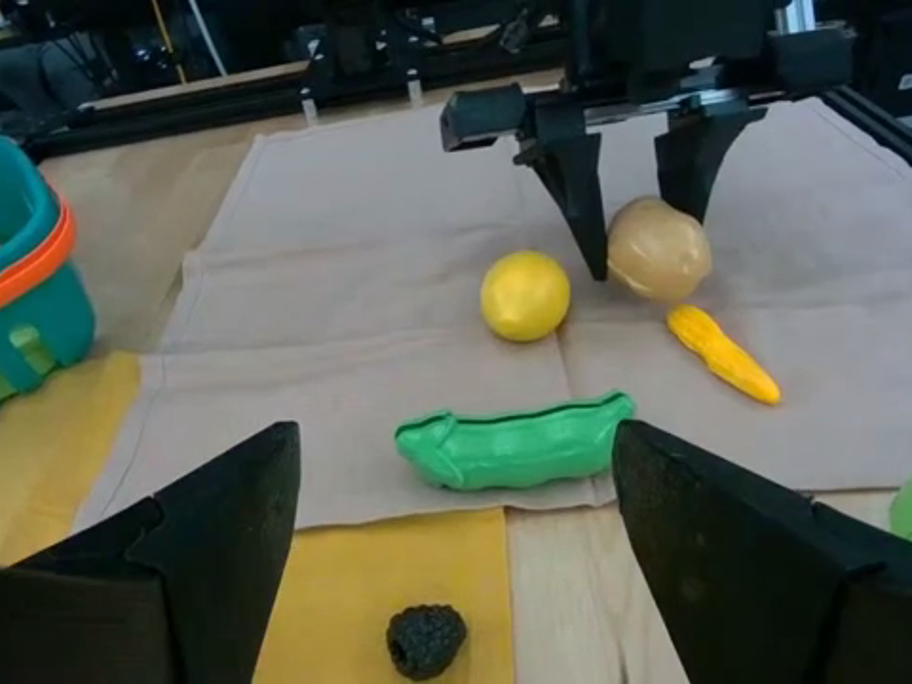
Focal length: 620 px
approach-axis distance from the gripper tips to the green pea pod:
116 millimeters
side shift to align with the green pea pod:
37 millimeters to the right
